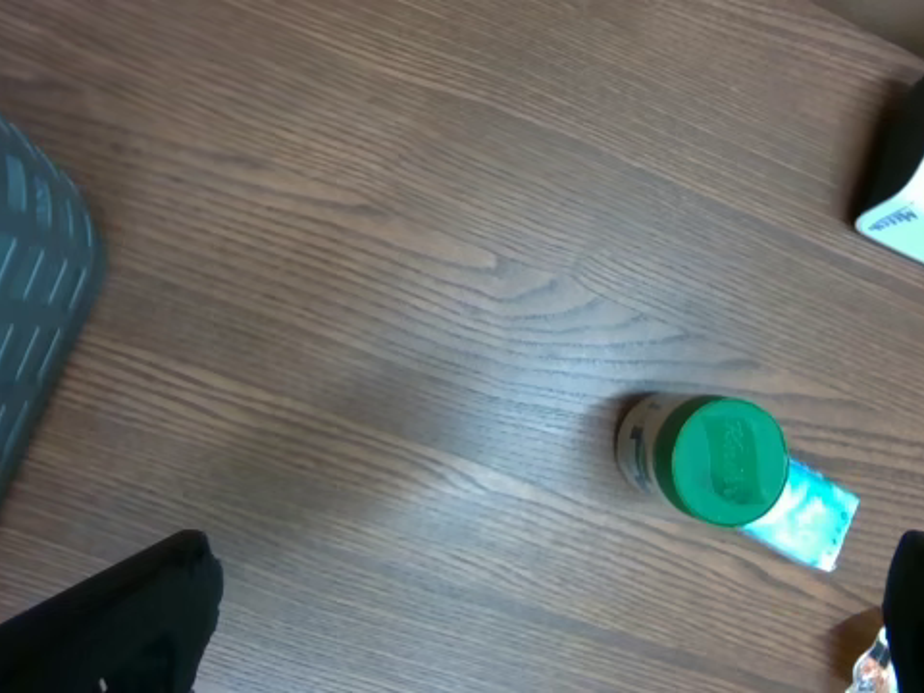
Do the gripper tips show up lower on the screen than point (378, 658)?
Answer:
no
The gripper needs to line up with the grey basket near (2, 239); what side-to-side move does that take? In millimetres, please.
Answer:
left 187 millimetres
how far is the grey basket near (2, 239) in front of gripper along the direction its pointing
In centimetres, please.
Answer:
~14.6 centimetres
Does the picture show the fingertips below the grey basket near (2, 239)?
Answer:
yes
